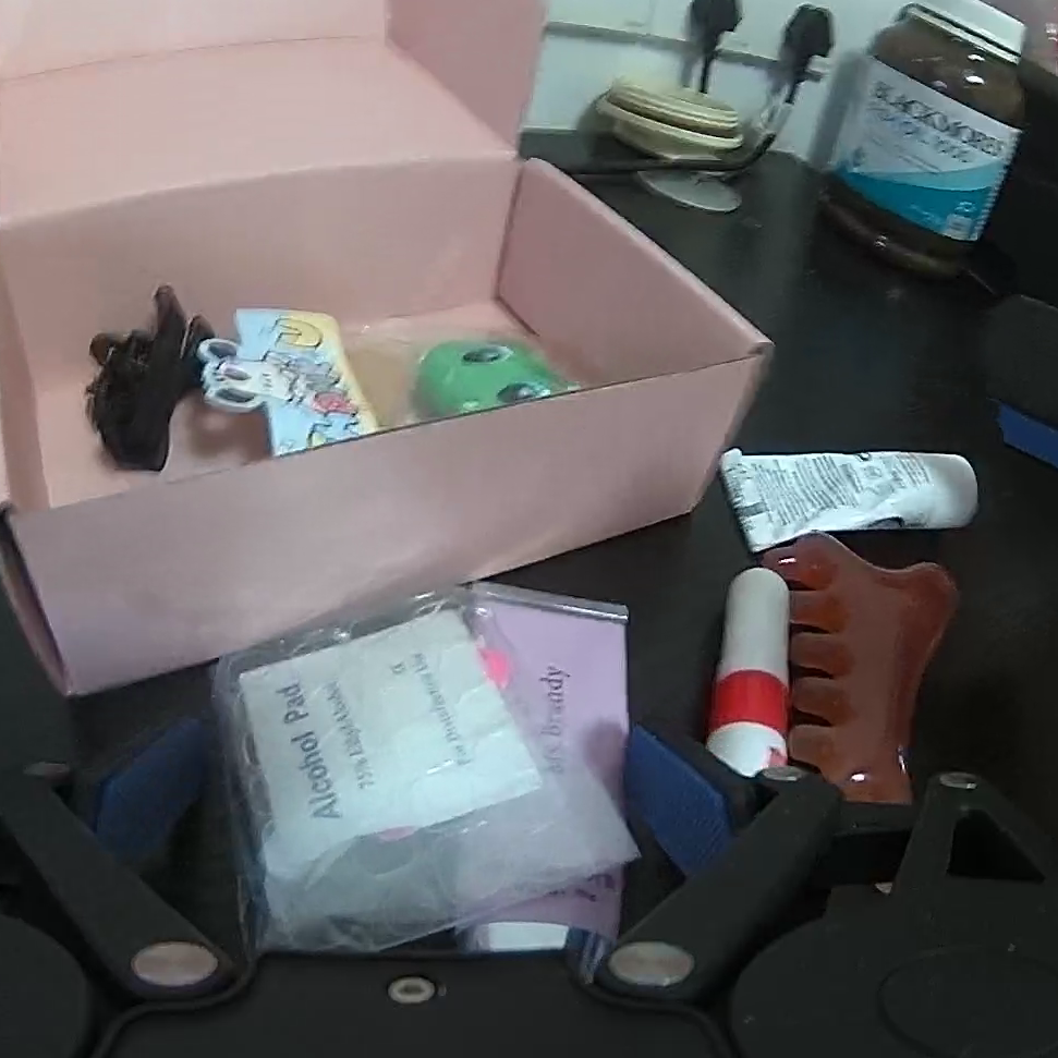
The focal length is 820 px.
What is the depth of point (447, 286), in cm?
27.2
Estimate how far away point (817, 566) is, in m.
0.201
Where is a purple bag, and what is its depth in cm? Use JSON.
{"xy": [575, 685], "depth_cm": 17.6}
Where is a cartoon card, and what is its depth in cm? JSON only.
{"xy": [303, 380], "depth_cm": 21.3}
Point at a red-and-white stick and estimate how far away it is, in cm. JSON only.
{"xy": [744, 685], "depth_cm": 16.7}
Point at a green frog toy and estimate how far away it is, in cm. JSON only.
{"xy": [488, 380], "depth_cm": 21.7}
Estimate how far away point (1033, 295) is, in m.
0.374
